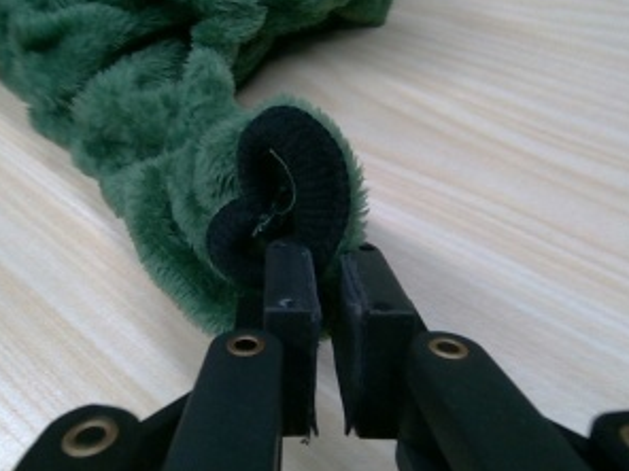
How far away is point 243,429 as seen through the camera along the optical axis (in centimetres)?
5.4

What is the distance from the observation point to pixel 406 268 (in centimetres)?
15.6

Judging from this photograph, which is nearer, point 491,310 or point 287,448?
point 287,448

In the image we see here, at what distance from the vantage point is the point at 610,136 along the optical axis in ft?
0.610

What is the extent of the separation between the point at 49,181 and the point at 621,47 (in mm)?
251

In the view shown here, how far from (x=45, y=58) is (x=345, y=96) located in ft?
0.401

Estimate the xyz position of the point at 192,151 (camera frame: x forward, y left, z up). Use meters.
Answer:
(0.138, 0.037, 0.025)

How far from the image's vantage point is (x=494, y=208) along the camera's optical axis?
6.64 inches

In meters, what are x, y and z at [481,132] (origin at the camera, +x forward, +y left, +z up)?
(0.189, -0.065, 0.041)

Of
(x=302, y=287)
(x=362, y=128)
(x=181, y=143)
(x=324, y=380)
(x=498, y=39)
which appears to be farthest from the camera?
(x=498, y=39)

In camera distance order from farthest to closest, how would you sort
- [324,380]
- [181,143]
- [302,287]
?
[181,143], [324,380], [302,287]

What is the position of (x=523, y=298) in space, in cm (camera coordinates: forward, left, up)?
(15.0, -6.5, -2.0)

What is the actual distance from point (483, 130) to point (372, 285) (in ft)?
0.429

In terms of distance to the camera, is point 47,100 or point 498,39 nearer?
point 47,100

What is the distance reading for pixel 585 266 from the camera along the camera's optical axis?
0.509ft

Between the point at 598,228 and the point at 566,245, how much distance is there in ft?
0.044

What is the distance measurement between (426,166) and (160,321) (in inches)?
4.39

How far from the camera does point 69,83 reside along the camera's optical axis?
16.8 centimetres

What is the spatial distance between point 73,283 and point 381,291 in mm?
119

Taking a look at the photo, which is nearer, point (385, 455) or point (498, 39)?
point (385, 455)

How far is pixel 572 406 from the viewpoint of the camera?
0.132 metres

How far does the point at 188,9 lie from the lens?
17.6 cm

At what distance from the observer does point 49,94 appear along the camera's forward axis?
0.170 metres
